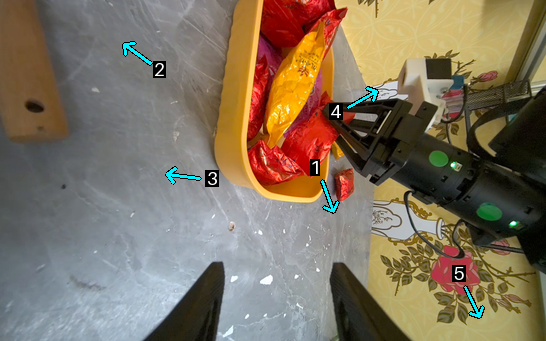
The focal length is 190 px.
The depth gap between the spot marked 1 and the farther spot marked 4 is 0.312 metres.
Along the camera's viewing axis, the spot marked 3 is 0.174 metres out.
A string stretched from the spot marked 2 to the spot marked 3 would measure 0.102 metres.
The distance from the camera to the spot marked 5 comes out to 0.537 metres.
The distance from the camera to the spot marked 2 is 0.151 metres.
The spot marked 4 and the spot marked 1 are 0.560 metres apart.
